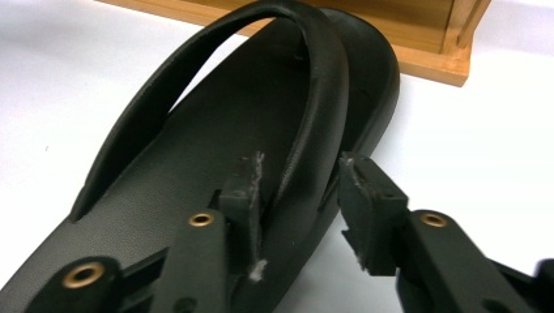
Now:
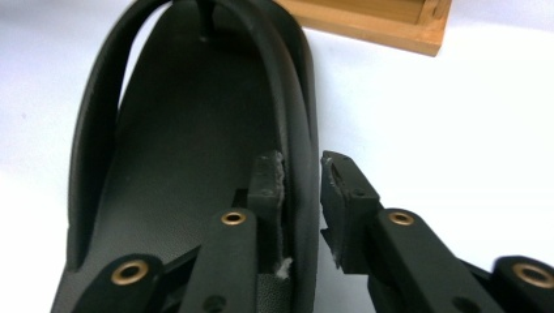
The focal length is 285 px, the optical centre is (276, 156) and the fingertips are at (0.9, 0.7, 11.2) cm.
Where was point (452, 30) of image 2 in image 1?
[477, 58]
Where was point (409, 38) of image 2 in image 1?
[435, 68]
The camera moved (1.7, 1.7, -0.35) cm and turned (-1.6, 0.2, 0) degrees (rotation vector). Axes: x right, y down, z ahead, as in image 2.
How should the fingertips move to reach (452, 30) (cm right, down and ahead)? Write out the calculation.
Match in image 1: (477, 58)
Lens distortion: small
Without the rotation = (477, 58) rotated by (1.6, -0.2, 0) degrees = (478, 49)
Disparity in x = 478 - 452 = 26 px
Pixels from centre = 478 - 276 = 202 px
Depth = (focal length * move right - pixels from centre * move ahead) / disparity = (285 * 1.7 - 202 * (-0.35)) / 26 = (484.5 - (-70.7)) / 26 = 555.2 / 26 = 21.4 cm
Right of the camera ~ 13.4 cm
Down from the camera ~ -9.5 cm
From the fingertips = (right, down, depth) - fingertips = (13.4, -9.5, 21.4) - (0.9, 0.7, 11.2) = (12.5, -10.2, 10.2) cm
Between the fingers? no
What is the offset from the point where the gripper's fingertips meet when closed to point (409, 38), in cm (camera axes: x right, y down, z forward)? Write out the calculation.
Match in image 1: (435, 68)
Lens distortion: small
Without the rotation = (435, 68) rotated by (1.6, -0.2, 0) degrees = (435, 59)
Disparity in x = 435 - 409 = 26 px
Pixels from centre = 435 - 276 = 159 px
Depth = (focal length * move right - pixels from centre * move ahead) / disparity = (285 * 1.7 - 159 * (-0.35)) / 26 = (484.5 - (-55.65)) / 26 = 540.15 / 26 = 20.8 cm
Right of the camera = (x - centre x) * depth / focal length = (409 - 276) * 20.8 / 285 = 9.7 cm
Down from the camera = (y - centre y) * depth / focal length = (38 - 156) * 20.8 / 285 = -8.6 cm
From the fingertips = (right, down, depth) - fingertips = (9.7, -8.6, 20.8) - (0.9, 0.7, 11.2) = (8.8, -9.3, 9.6) cm
Between the fingers? no
